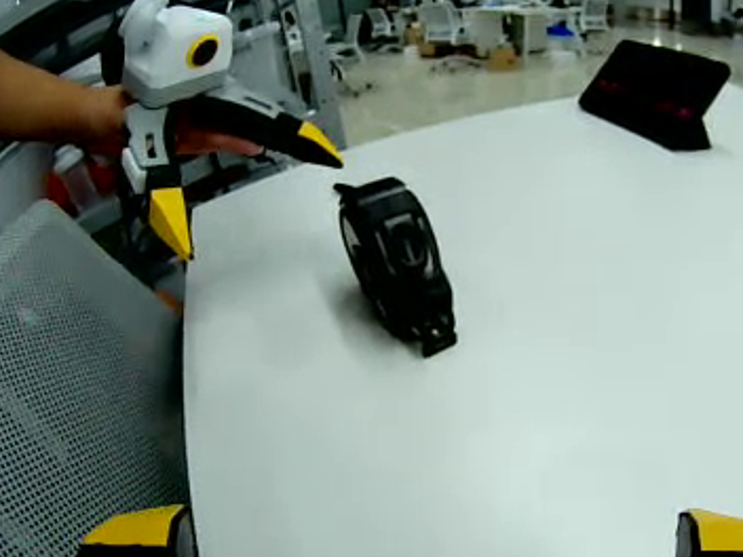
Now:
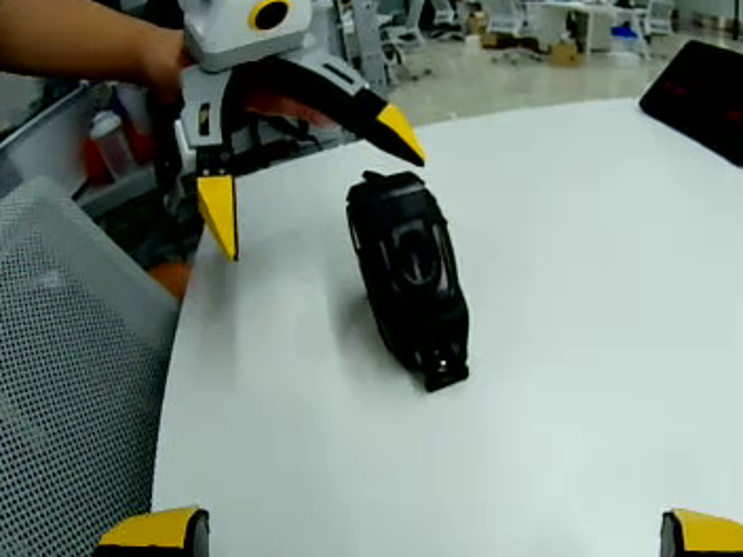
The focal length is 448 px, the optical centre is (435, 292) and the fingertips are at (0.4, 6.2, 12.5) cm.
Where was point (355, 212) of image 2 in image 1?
[349, 212]
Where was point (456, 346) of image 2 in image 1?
[444, 317]
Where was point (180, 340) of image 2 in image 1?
[189, 345]
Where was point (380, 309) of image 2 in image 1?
[374, 291]
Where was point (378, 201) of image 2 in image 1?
[369, 201]
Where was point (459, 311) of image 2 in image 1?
[443, 288]
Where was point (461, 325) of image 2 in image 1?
[446, 300]
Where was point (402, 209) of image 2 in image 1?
[390, 207]
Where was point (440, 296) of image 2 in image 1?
[427, 276]
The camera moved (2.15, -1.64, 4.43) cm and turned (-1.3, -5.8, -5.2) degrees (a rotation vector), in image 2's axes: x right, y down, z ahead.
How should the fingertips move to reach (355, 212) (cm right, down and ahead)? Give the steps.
Match in image 1: (349, 212)
Lens distortion: small
With the camera's turn undone = (349, 212) rotated by (1.3, 5.8, 5.2) degrees = (403, 197)
Disparity in x = 403 - 355 = 48 px
Pixels from centre = 403 - 435 = -32 px
Depth = (focal length * move right - pixels from centre * move ahead) / disparity = (448 * 2.15 - (-32) * 4.43) / 48 = (963.2 - (-141.76)) / 48 = 1104.96 / 48 = 23.0 cm
Right of the camera: about -4.2 cm
Down from the camera: about -4.2 cm
Offset = (right, down, depth) - fingertips = (-4.2, -4.2, 23.0) - (0.4, 6.2, 12.5) = (-4.6, -10.4, 10.5) cm
Between the fingers? no
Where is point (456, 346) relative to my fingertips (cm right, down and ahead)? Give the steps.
Match in image 1: (444, 317)
Lens distortion: small
With the camera's turn undone = (444, 317) rotated by (1.3, 5.8, 5.2) degrees = (488, 310)
Disparity in y = 310 - 346 = -36 px
Pixels from centre = 310 - 292 = 18 px
Depth = (focal length * move down - pixels from centre * move ahead) / disparity = (448 * (-1.64) - 18 * 4.43) / (-36) = (-734.72 - 79.74) / (-36) = -814.46 / (-36) = 22.6 cm
Right of the camera = (x - centre x) * depth / focal length = (456 - 435) * 22.6 / 448 = 1.1 cm
Down from the camera = (y - centre y) * depth / focal length = (346 - 292) * 22.6 / 448 = 2.7 cm
Offset = (right, down, depth) - fingertips = (1.1, 2.7, 22.6) - (0.4, 6.2, 12.5) = (0.7, -3.5, 10.1) cm
Between the fingers? no
